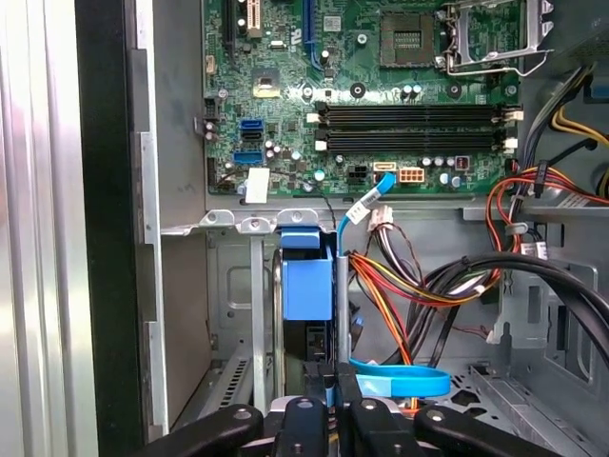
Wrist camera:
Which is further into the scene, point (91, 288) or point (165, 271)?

point (165, 271)

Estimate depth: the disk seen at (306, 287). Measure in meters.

0.161

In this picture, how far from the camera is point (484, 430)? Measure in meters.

0.098

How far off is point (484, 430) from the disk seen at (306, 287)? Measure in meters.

0.083

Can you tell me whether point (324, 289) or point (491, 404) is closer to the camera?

point (324, 289)

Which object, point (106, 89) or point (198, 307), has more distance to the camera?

point (198, 307)

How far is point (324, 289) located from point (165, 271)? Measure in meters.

0.105

